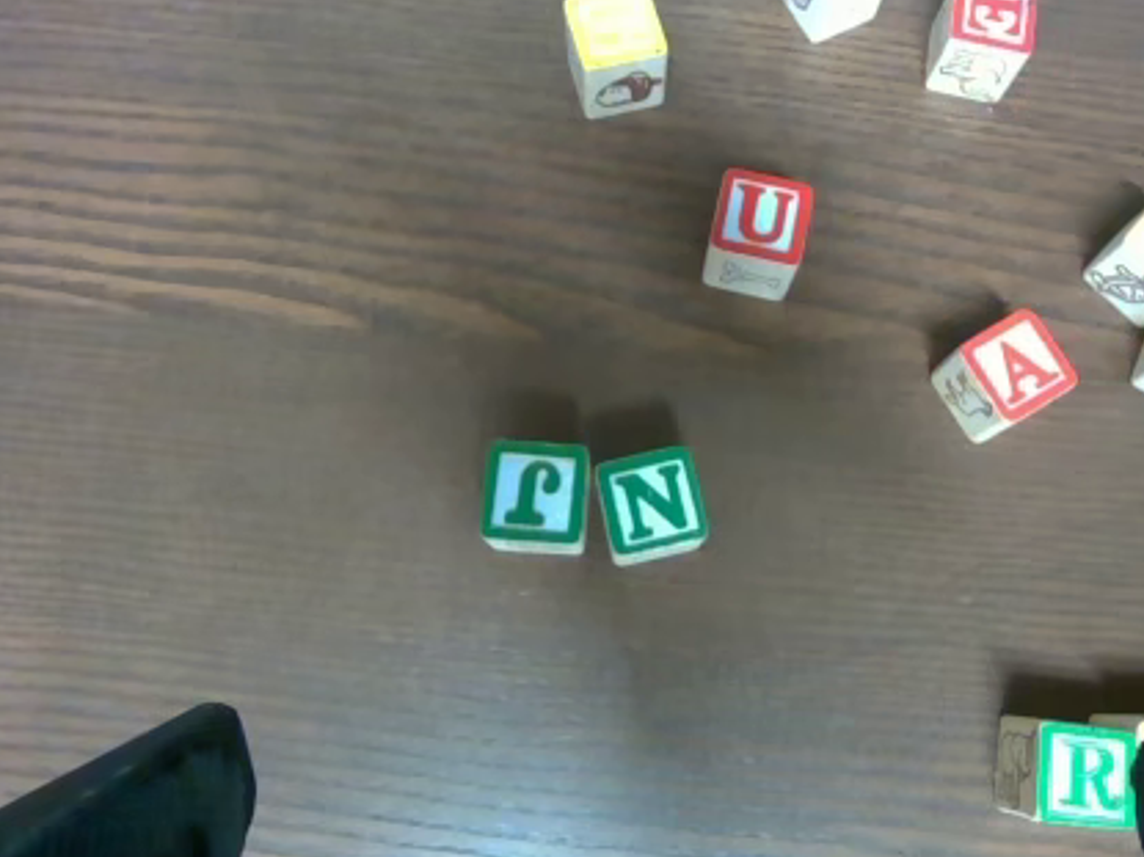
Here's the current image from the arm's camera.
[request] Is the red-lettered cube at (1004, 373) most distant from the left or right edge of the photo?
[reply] Left.
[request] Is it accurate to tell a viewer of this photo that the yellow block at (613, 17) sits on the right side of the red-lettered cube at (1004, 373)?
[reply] No.
